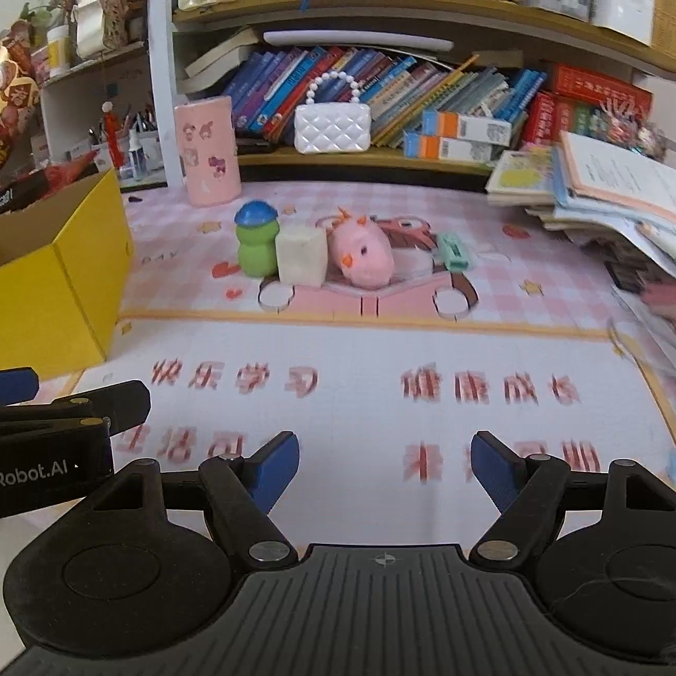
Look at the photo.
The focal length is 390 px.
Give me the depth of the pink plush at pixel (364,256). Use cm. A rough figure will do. Roughly 34 cm.
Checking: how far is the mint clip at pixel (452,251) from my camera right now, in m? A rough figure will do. Roughly 0.40 m.
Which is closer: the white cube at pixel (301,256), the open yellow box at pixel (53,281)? The open yellow box.
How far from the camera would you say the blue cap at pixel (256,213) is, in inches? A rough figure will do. Roughly 13 in.
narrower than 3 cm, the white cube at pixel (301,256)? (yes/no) No.
